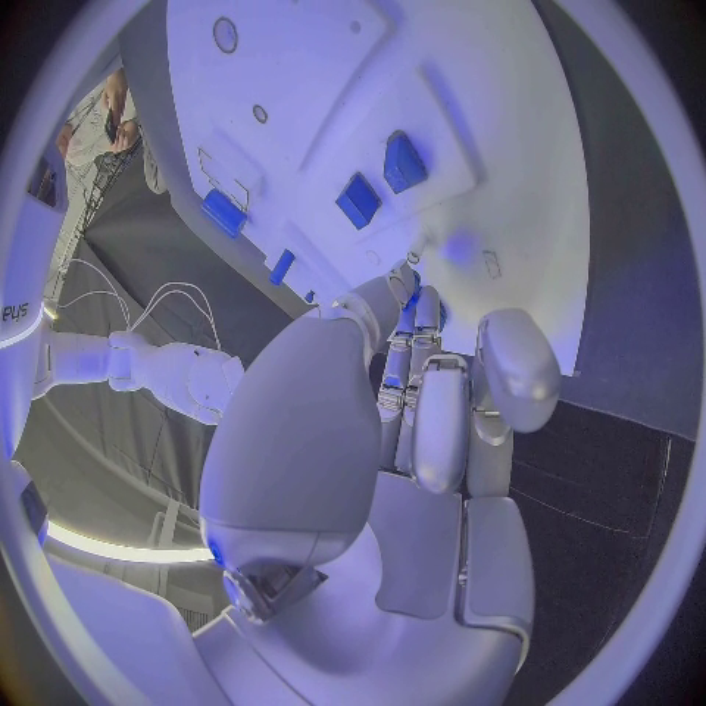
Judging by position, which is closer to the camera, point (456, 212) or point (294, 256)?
point (456, 212)

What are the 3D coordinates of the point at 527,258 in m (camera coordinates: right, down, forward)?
(0.098, -0.044, 0.085)

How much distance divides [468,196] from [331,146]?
83mm

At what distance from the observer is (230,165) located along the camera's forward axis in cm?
13.0

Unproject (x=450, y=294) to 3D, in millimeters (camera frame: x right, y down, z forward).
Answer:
(75, -38, 147)

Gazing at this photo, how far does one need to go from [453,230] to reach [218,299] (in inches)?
44.28

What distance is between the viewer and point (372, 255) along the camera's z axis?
165 millimetres

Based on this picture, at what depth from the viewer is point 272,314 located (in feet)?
3.473

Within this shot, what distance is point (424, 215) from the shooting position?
0.108 m

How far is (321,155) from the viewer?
0.106 metres

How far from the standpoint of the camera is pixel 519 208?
2.72 inches

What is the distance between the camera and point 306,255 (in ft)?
0.671

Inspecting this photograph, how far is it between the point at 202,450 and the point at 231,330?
595 millimetres

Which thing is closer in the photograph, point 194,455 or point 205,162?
point 205,162

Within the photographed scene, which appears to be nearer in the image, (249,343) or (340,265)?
(340,265)

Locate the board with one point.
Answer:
(325, 88)

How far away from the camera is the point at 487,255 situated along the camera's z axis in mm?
102

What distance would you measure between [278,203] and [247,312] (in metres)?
0.961
